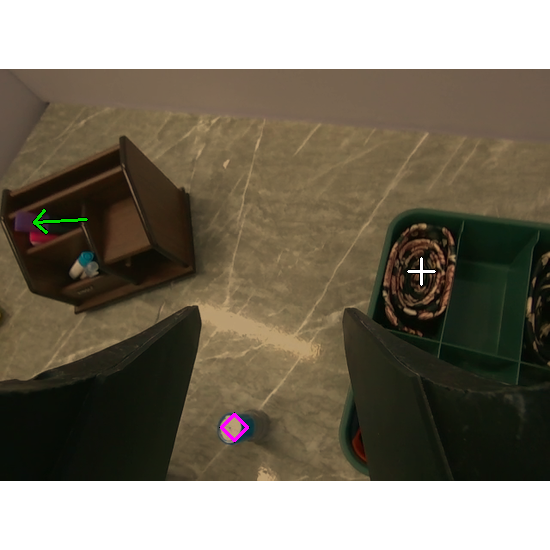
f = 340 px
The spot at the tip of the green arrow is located 40.1 centimetres from the end effector's fingertips.
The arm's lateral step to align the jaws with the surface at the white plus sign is 14.9 centimetres to the right.
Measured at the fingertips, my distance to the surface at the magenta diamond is 21.4 centimetres.
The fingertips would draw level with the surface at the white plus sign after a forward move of 14.4 centimetres.
